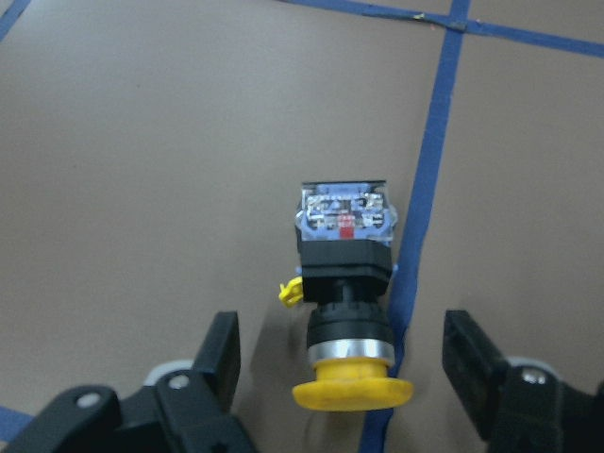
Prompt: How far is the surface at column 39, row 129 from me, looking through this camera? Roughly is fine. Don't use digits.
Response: Twenty-one centimetres.

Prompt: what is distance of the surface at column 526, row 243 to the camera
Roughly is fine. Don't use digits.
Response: Eighteen centimetres.

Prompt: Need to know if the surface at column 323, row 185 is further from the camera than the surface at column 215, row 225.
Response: No.

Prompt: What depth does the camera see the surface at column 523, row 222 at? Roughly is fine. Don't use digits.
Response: Nineteen centimetres.

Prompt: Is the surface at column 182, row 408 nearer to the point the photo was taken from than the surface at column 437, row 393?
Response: Yes.

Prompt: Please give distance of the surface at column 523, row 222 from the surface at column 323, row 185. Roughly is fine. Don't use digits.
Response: Nine centimetres.

